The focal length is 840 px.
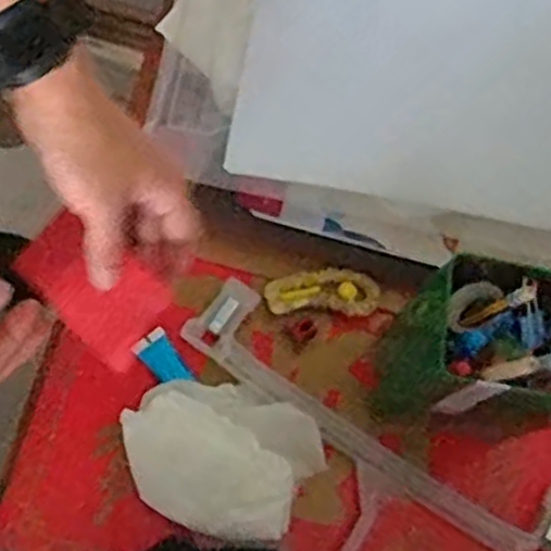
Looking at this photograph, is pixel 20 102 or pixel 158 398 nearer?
pixel 20 102

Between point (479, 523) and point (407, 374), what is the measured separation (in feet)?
0.35

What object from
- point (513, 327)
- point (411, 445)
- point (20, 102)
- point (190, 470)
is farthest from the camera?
point (411, 445)

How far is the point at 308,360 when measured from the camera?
1.969 ft

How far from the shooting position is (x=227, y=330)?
0.59 m

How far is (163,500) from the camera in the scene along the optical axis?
1.772 feet

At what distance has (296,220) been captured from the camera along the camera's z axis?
0.59 metres

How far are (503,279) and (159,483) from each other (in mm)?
249

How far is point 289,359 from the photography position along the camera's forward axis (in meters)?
0.60

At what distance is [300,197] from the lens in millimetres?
580

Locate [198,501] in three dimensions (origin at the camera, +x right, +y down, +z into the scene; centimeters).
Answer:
(-5.0, 14.4, 53.3)

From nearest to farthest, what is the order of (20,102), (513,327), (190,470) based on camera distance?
(20,102) → (513,327) → (190,470)

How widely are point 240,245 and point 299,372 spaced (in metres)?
0.10

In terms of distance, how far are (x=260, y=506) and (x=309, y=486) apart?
0.151 ft

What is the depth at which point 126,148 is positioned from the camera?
424 millimetres

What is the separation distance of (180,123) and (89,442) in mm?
226

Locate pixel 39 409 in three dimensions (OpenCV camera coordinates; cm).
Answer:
(-16.1, 9.1, 56.0)

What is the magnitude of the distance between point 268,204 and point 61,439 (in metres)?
0.22

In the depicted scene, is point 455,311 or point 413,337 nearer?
point 455,311

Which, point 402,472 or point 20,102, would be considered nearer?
point 20,102

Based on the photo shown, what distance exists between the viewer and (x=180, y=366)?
581 mm

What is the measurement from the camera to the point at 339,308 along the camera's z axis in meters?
0.60

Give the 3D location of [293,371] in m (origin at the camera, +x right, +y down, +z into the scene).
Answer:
(0.012, 0.068, 0.598)
